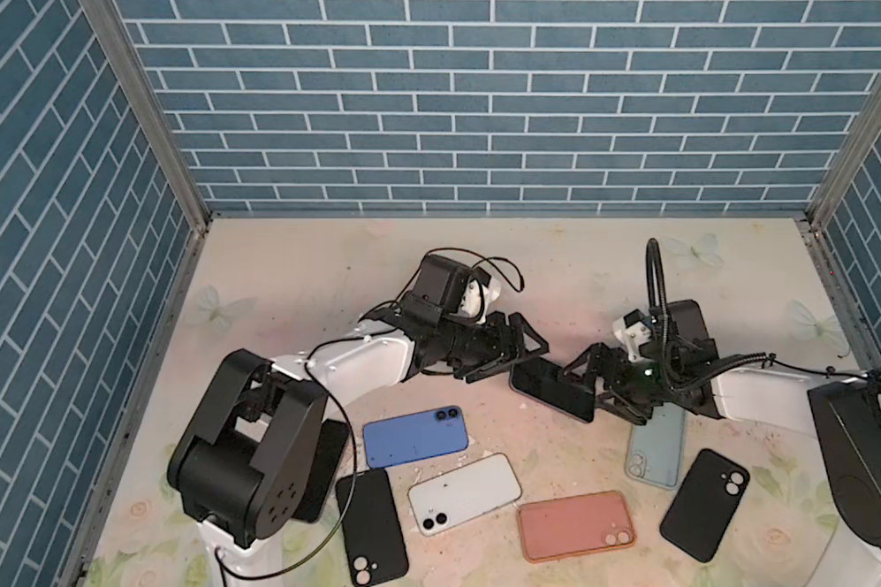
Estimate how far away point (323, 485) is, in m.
0.898
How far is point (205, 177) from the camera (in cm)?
121.3
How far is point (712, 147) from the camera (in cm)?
115.9
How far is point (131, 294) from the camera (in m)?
1.050
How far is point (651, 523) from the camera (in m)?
0.874
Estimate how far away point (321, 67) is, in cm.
102.8
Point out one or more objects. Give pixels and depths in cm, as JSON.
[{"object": "blue phone", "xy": [398, 439], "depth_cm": 95.4}, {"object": "pink phone case", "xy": [567, 526], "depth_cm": 87.1}, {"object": "black phone case", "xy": [373, 532], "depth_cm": 85.9}, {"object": "white phone", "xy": [479, 486], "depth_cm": 90.2}]
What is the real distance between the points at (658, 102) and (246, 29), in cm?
66.0
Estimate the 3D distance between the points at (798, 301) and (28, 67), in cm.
119.0
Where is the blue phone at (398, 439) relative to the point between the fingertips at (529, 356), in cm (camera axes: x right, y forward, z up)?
-19.0, 3.4, -12.6
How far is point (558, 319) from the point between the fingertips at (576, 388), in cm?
15.8
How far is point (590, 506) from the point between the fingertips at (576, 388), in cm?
16.6
